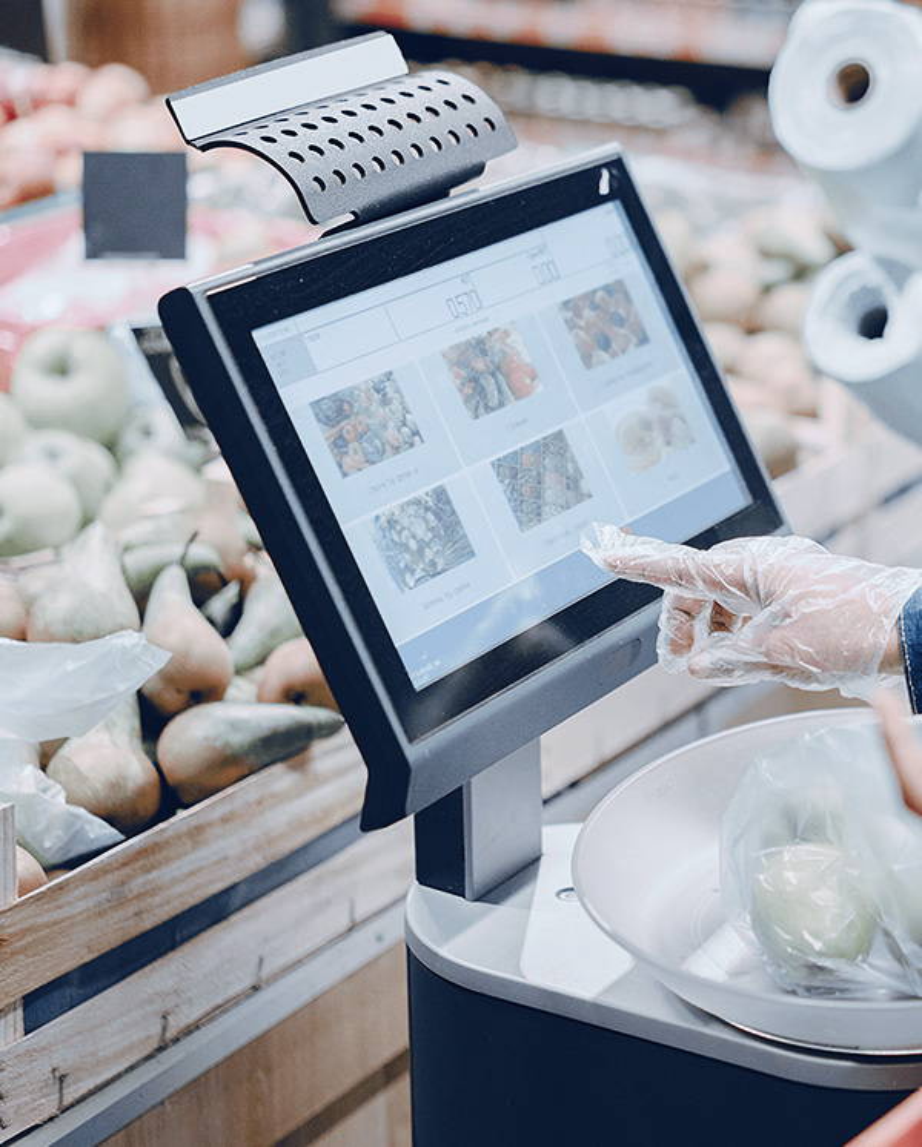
Prompt: Estimate how far from the lens the pear located at (235, 742) is. Write numbers in words.
Response: forty-five inches

Prompt: Compute the norm of the vector from the touchscreen monitor located at (470, 453) to the green apple located at (810, 908). Write numbers in words.
Response: ten inches

Prompt: How much is the distance from the black monitor frame located at (317, 544) to the pear located at (235, 742)? Write numbers in words.
Response: eleven inches

Prompt: Depth of the touchscreen monitor located at (470, 453) from the viewer? Write numbers in words.
Response: thirty-eight inches

Prompt: What's the distance from my viewpoint to the black monitor frame located at (317, 544)? Write numbers in words.
Response: thirty-five inches

Prompt: what is distance of the green apple located at (810, 908) to the camera
Write numbers in words.
Response: thirty-five inches

